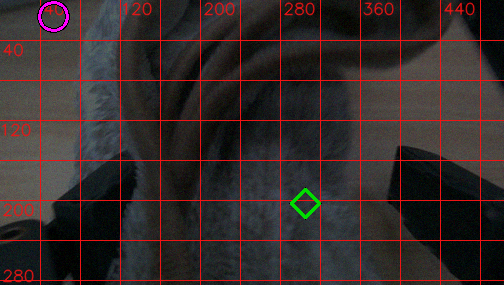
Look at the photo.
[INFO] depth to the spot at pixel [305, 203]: 2.9 inches
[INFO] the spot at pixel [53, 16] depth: 6.2 inches
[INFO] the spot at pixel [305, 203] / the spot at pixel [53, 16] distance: 7.3 inches
